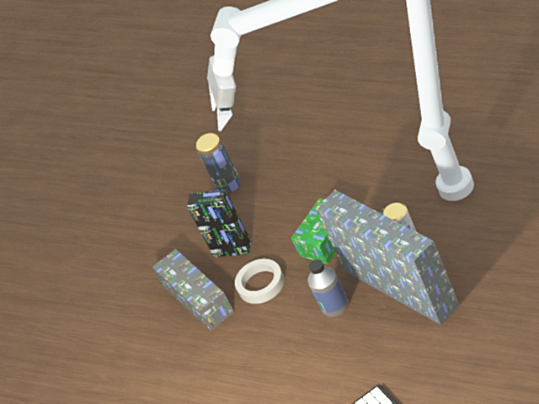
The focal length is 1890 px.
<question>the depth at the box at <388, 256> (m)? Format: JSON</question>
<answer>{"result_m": 3.84}</answer>
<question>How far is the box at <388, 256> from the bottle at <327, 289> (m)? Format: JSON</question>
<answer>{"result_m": 0.18}</answer>
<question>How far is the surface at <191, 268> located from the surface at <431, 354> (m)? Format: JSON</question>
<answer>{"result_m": 0.60}</answer>
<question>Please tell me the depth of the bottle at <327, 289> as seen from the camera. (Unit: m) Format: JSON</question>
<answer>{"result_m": 3.95}</answer>
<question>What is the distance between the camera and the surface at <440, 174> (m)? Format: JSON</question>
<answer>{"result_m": 4.10}</answer>
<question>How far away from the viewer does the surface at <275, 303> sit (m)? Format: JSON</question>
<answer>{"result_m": 4.09}</answer>
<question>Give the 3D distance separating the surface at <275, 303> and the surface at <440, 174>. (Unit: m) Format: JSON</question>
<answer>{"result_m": 0.45}</answer>
